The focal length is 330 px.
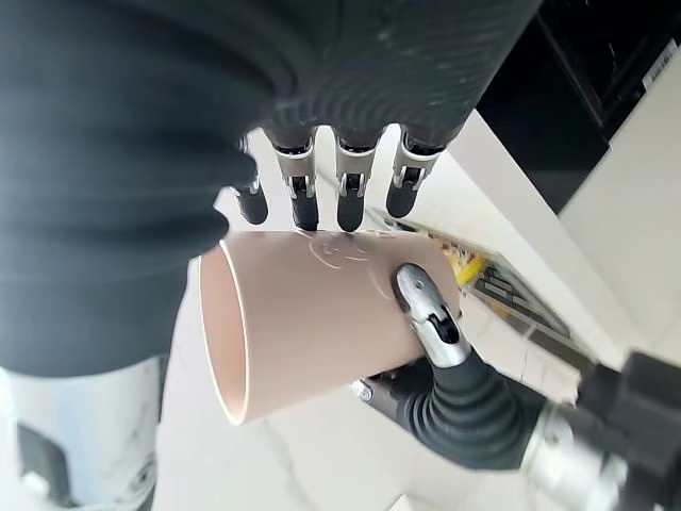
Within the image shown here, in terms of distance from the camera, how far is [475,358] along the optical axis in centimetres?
17.3

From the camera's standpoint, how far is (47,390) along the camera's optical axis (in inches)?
2.20

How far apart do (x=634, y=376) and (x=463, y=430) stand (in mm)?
99

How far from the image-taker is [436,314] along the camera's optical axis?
0.530 feet

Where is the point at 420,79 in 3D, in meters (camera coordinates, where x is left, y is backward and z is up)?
(-0.021, -0.072, 0.041)

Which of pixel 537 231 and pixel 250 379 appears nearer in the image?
pixel 250 379

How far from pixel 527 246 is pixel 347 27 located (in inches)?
14.42

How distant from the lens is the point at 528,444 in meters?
0.19

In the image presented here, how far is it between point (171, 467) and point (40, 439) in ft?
2.30

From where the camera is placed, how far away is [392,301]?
0.16 metres

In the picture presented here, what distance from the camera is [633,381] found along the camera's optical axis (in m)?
0.18

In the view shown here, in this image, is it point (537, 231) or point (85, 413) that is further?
point (537, 231)

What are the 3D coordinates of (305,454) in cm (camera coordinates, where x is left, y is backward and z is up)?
(3.8, -70.1, -37.9)

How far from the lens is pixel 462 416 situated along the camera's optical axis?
18.2 cm

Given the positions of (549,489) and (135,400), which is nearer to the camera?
(135,400)

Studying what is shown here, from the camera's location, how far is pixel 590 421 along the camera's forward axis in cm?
18.6

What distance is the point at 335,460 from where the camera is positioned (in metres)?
0.72

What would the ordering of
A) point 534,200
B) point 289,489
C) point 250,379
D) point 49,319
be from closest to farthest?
1. point 49,319
2. point 250,379
3. point 534,200
4. point 289,489

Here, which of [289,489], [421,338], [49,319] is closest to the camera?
[49,319]

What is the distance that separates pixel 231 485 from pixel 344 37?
78.0 cm

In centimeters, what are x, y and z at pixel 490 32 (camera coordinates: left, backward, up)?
(-3.1, -6.3, 4.5)

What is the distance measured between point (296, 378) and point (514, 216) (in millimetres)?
289
